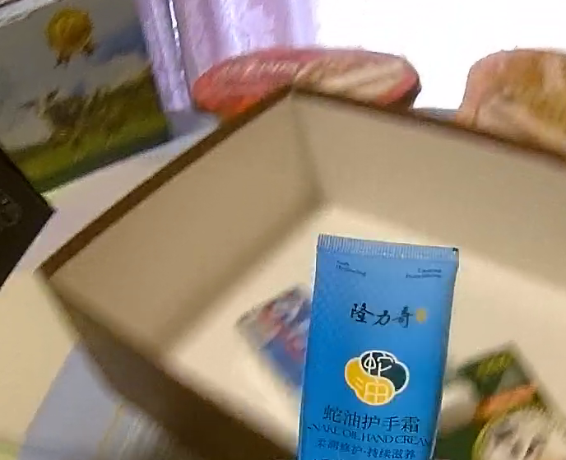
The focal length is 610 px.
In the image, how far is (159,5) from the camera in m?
1.488

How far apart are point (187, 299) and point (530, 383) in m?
0.252

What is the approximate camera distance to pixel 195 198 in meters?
0.440

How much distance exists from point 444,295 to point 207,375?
0.296m

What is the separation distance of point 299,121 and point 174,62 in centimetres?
118.5

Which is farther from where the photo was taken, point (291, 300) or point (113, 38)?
point (113, 38)

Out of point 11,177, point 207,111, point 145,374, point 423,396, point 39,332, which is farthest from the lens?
point 207,111

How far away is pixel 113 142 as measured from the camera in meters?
0.656

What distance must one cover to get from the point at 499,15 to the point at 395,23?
0.245m

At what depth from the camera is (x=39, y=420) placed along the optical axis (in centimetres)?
41.5

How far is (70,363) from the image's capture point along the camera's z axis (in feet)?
1.482

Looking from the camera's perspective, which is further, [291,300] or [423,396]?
[291,300]

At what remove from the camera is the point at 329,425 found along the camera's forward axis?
138 mm

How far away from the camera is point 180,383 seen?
0.275 meters

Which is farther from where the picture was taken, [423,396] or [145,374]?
[145,374]

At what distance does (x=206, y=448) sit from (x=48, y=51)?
432 millimetres

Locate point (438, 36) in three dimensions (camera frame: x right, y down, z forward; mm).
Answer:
(355, -470, 1390)

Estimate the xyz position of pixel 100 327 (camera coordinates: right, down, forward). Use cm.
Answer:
(-9.7, 4.9, 31.3)

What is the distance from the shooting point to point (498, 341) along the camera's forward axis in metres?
0.390

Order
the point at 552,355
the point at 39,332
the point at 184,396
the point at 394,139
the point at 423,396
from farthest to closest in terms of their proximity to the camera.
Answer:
1. the point at 39,332
2. the point at 394,139
3. the point at 552,355
4. the point at 184,396
5. the point at 423,396

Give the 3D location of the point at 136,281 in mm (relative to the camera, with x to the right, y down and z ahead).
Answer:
(-101, 33, 416)

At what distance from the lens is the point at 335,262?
0.514ft

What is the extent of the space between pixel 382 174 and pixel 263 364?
6.98 inches
